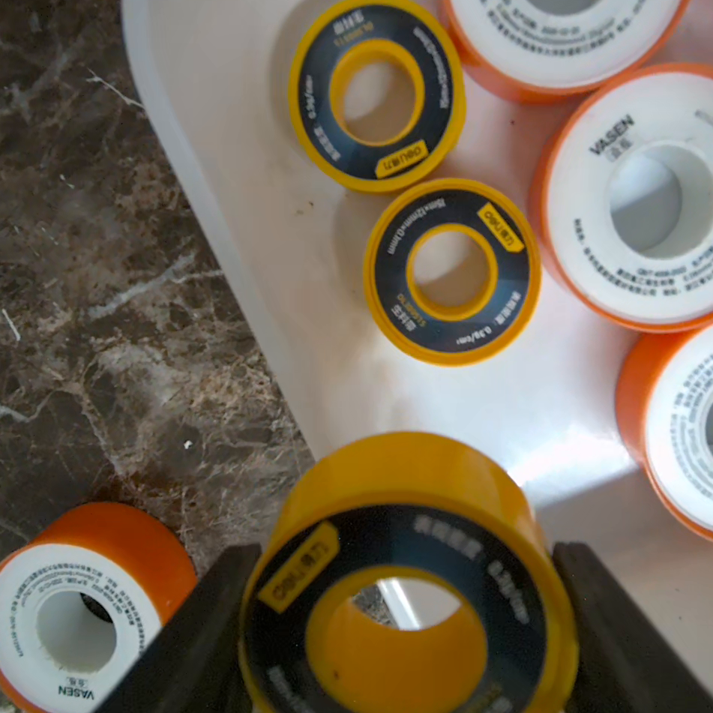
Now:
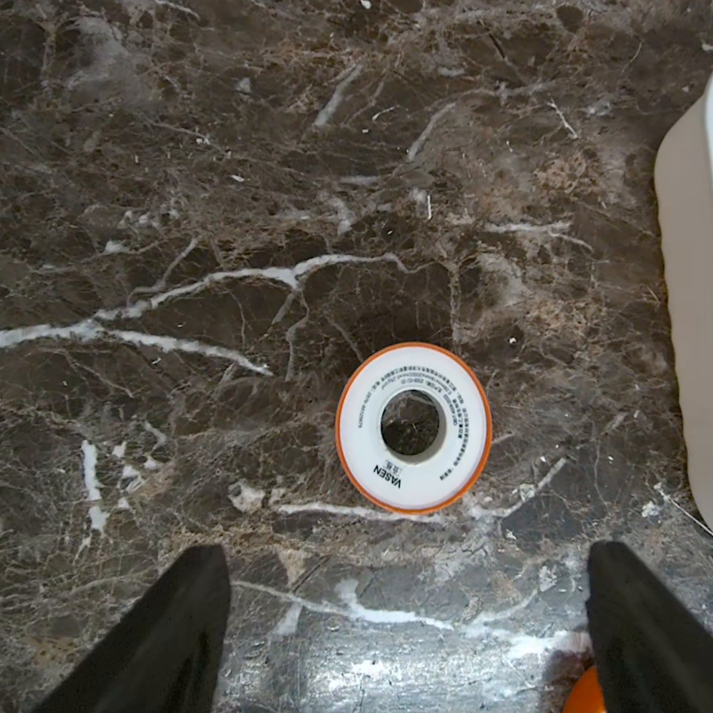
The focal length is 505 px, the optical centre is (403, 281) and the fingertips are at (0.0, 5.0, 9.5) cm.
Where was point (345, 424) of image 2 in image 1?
[1, 656]
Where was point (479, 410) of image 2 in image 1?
[137, 587]
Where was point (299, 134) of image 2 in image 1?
out of view
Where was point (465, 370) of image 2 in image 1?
[103, 546]
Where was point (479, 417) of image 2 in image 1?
[142, 594]
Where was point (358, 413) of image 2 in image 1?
[11, 641]
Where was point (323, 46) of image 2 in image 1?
out of view
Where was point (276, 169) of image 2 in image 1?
out of view
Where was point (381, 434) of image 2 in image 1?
[48, 653]
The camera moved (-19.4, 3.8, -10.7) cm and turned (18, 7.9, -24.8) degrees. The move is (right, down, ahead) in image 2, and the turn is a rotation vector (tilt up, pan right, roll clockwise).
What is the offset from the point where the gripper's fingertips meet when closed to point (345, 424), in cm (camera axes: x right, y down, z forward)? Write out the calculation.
In image 1: (1, 656)
Lens distortion: small
With the camera's turn undone = (1, 656) rotated by (-18, -7.9, 24.8) degrees = (-535, 721)
Shift in x = -535 − 345 = -880 px
Pixels from centre = -535 − 403 = -938 px
Depth = (focal length × move right − pixels from centre × move ahead) / shift = (505 × (-19.4) − (-938) × (-10.7)) / (-880) = (-9797 − 10036.6) / (-880) = -19833.6 / (-880) = 22.5 cm
Right of the camera ≈ -2.6 cm
Down from the camera ≈ 6.0 cm
Offset = (right, down, depth) − fingertips = (-2.6, 6.0, 22.5) − (0.0, 5.0, 9.5) = (-2.6, 1.0, 13.0) cm
Would closing now pinch that exact spot? no
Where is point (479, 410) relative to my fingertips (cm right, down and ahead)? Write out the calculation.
In image 1: (137, 587)
Lens distortion: small
With the camera's turn undone = (137, 587) rotated by (-18, -7.9, 24.8) degrees = (-242, 681)
Shift in x = -242 − 479 = -721 px
Pixels from centre = -242 − 403 = -645 px
Depth = (focal length × move right − pixels from centre × move ahead) / shift = (505 × (-19.4) − (-645) × (-10.7)) / (-721) = (-9797 − 6901.5) / (-721) = -16698.5 / (-721) = 23.2 cm
Right of the camera ≈ 3.5 cm
Down from the camera ≈ 5.5 cm
Offset = (right, down, depth) − fingertips = (3.5, 5.5, 23.2) − (0.0, 5.0, 9.5) = (3.5, 0.5, 13.7) cm
Would closing now pinch that exact spot? no
